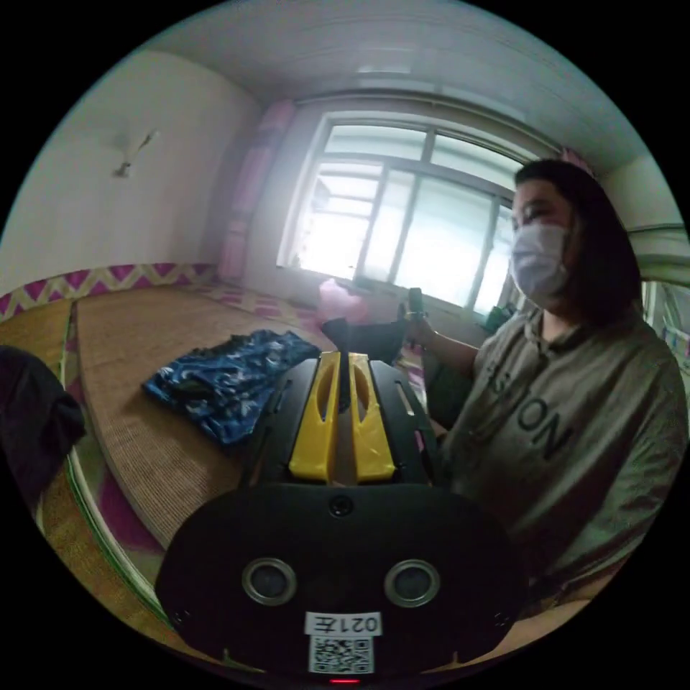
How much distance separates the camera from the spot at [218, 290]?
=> 1.8 m
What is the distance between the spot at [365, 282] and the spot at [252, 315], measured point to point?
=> 1.1 m
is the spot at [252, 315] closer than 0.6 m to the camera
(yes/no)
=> No
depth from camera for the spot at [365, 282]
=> 1.9 m
